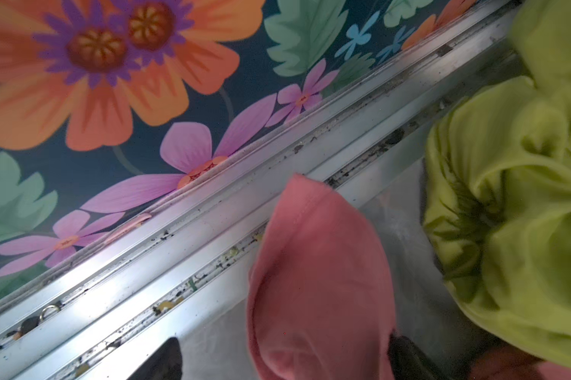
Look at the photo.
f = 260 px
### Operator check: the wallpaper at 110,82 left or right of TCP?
I'm going with left.

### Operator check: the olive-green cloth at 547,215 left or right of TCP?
I'm going with right.

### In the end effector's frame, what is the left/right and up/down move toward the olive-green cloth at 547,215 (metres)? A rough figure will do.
It's 0.11 metres right and 0.04 metres up in the gripper's frame.

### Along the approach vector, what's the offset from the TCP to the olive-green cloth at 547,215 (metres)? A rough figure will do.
0.03 metres ahead.

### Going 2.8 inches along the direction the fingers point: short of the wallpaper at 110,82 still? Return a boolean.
False

